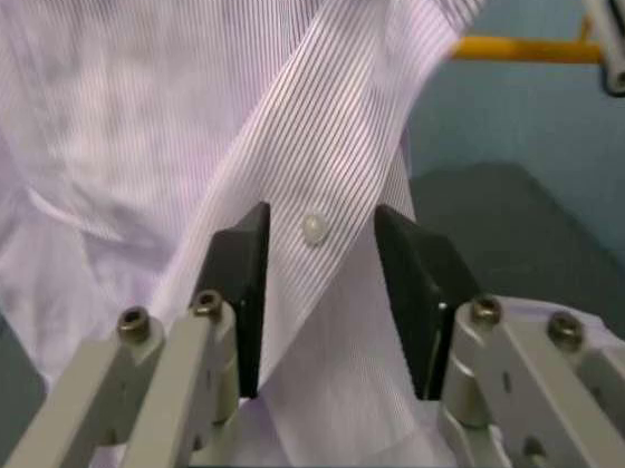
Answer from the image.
Operator: Is the point at (x=478, y=139) nearer the camera than the point at (x=519, y=281), or is it the reverse? Use a full sentence.
Robot: Of the point at (x=478, y=139) and the point at (x=519, y=281), nearest the camera position is the point at (x=519, y=281).
Operator: In the actual world, the point at (x=478, y=139) is how far from the point at (x=519, y=281) in inches? Tell me briefly.
Robot: Straight-line distance, the point at (x=478, y=139) to the point at (x=519, y=281): 9.6in.
Operator: For this image, determine the depth of the point at (x=439, y=105). Answer in inches. Use a full sentence.
Robot: The point at (x=439, y=105) appears at a camera distance of 25.8in.
Operator: Answer this for the image: the point at (x=573, y=26) closer to the camera than the point at (x=438, y=152)?
Robot: yes
Operator: What's the distance to the point at (x=455, y=226) from the camera position in inches? Use a full sentence.
Robot: The point at (x=455, y=226) sits 24.7in from the camera.
